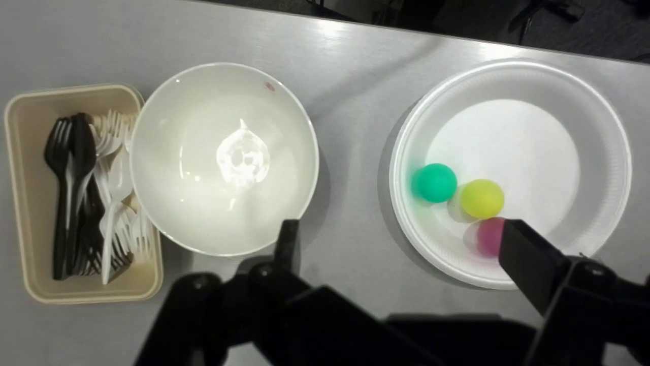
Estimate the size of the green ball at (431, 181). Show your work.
Real size ≈ 4.3 cm
Edge pixels: (414, 175), (455, 189)
Size in pixels = √((455 − 414)² + (189 − 175)²) = 43 px
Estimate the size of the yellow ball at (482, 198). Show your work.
Real size ≈ 4.1 cm
Edge pixels: (462, 190), (502, 207)
Size in pixels = √((502 − 462)² + (207 − 190)²) = 43 px
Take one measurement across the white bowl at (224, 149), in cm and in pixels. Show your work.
Real size ≈ 17.6 cm
Edge pixels: (224, 63), (224, 255)
Size in pixels = 255 − 63 = 192 px
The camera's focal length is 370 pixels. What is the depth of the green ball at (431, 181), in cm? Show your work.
Distance = focal length × real size ÷ size in pixels = 370 × 4.3 ÷ 43 = 37.0 cm
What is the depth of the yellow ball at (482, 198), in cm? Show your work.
Distance = focal length × real size ÷ size in pixels = 370 × 4.1 ÷ 43 = 35.3 cm
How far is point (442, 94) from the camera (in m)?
0.365
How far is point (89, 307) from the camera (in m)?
0.449
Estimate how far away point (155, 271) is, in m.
0.379
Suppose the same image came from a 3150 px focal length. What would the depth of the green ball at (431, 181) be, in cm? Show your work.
Distance = focal length × real size ÷ size in pixels = 3150 × 4.3 ÷ 43 = 315.0 cm
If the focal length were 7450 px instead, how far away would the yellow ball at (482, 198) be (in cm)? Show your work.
Distance = focal length × real size ÷ size in pixels = 7450 × 4.1 ÷ 43 = 710.3 cm
